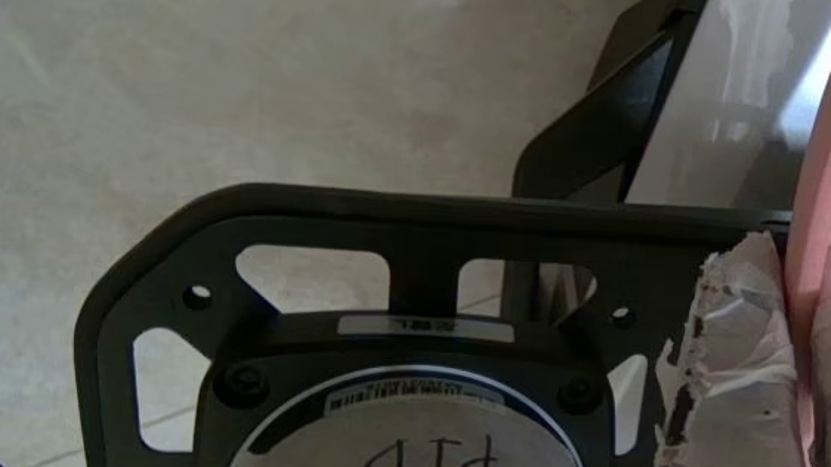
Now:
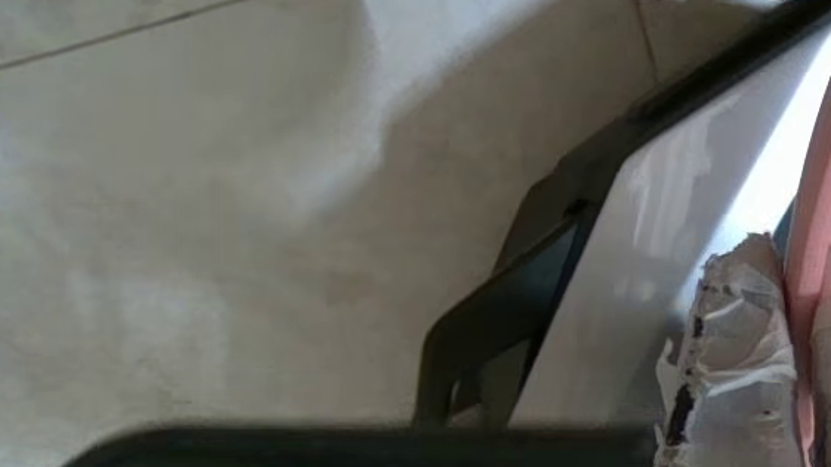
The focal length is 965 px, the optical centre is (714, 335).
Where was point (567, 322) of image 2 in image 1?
[662, 147]
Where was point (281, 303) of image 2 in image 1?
[366, 147]
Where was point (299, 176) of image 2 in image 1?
[378, 12]
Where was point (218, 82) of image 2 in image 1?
out of view
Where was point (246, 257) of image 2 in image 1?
[329, 99]
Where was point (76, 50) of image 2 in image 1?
out of view
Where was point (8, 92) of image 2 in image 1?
out of view
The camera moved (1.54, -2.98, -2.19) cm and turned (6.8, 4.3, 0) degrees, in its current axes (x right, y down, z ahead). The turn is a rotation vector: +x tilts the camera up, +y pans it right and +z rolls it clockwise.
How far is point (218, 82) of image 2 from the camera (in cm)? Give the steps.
In image 1: out of view, so can't triangulate
Estimated depth: about 61.8 cm
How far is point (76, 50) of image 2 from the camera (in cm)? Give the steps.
In image 1: out of view, so can't triangulate
Estimated depth: about 58.9 cm
